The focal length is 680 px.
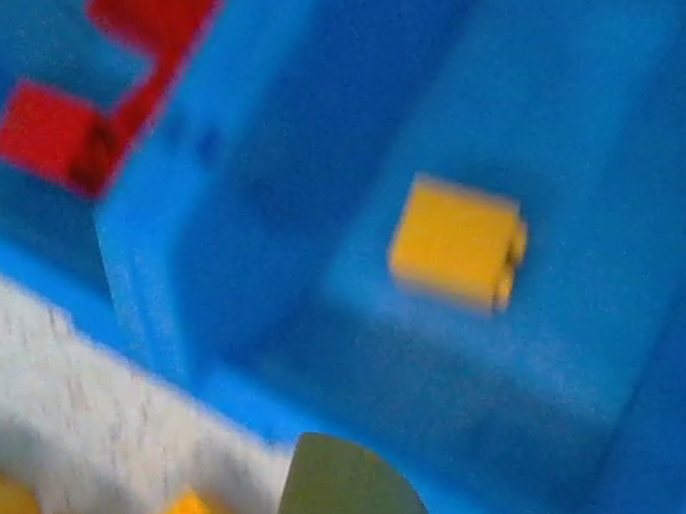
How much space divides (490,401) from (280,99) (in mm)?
134

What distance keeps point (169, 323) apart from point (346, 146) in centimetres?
9.0

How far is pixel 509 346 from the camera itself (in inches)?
9.93

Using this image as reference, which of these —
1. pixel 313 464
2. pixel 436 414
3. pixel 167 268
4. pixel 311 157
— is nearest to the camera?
pixel 313 464

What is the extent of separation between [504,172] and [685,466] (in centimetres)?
14.7

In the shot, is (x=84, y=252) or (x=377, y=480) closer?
(x=377, y=480)

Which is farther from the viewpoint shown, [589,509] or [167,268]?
[589,509]

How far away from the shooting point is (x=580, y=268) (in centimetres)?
25.4

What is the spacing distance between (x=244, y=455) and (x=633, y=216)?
177 millimetres

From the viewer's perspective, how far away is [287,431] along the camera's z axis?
0.210m

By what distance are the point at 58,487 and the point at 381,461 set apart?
236mm

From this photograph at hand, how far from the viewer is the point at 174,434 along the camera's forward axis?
0.273 m

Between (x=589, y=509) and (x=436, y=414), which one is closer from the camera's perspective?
(x=589, y=509)

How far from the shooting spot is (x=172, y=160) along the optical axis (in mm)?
176

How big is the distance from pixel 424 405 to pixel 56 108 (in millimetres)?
189

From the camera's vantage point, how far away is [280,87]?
185 millimetres

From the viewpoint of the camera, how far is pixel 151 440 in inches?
10.81

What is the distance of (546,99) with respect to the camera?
27.5 centimetres

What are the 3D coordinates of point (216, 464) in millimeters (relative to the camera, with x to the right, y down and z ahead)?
(-50, 82, 267)

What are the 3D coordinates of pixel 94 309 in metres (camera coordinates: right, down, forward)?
(-0.084, 0.018, 0.233)

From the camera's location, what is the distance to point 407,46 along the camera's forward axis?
25.0 cm

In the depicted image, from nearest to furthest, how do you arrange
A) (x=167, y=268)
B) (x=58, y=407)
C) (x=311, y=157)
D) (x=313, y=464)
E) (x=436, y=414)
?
1. (x=313, y=464)
2. (x=167, y=268)
3. (x=311, y=157)
4. (x=436, y=414)
5. (x=58, y=407)

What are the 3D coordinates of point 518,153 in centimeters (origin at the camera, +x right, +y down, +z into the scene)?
(7.0, -4.1, 27.2)
